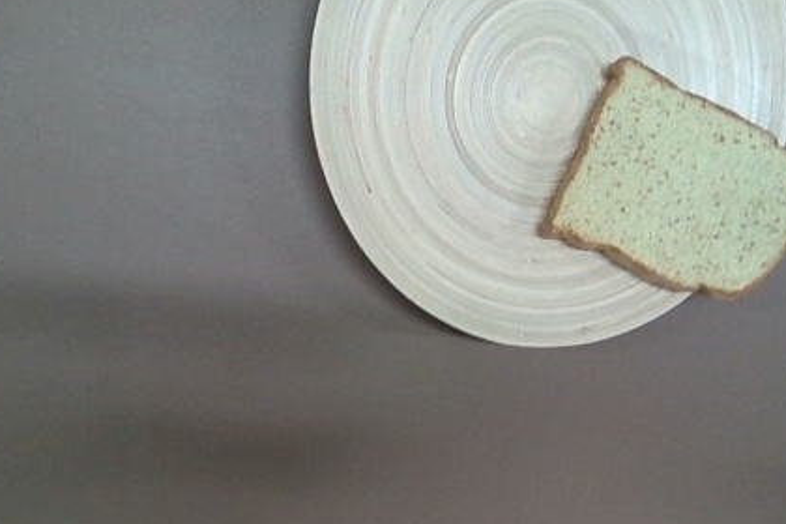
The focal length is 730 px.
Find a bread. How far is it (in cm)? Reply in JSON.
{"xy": [678, 188], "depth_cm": 44.4}
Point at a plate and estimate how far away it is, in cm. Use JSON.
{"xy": [478, 10], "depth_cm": 42.6}
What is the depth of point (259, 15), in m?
0.412
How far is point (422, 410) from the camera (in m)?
0.484
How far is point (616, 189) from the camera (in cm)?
44.5
